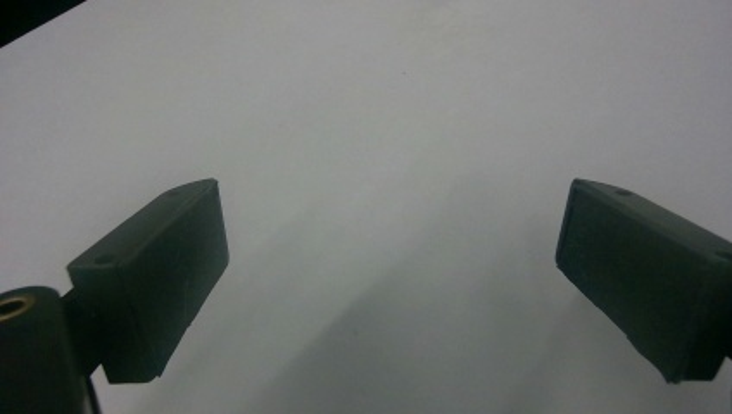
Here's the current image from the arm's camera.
Is it the spot at (296, 259) or the spot at (539, 19) that's farther from the camera?
spot at (539, 19)
So how far away from us is the spot at (299, 271) in this picture? [inches]
5.2
Along the viewing direction, how far away is the spot at (681, 247)? [inches]
2.4
